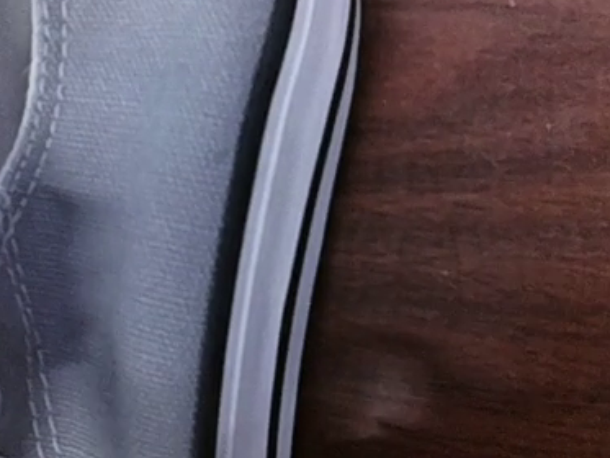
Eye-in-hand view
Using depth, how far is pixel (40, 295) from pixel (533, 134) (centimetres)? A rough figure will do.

8 cm

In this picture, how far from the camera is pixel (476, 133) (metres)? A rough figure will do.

0.09 m

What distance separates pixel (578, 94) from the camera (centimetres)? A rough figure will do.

8 cm

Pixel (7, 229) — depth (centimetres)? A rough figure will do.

7 cm

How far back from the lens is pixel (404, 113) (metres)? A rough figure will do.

0.10 m

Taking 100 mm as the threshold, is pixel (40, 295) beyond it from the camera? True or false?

False

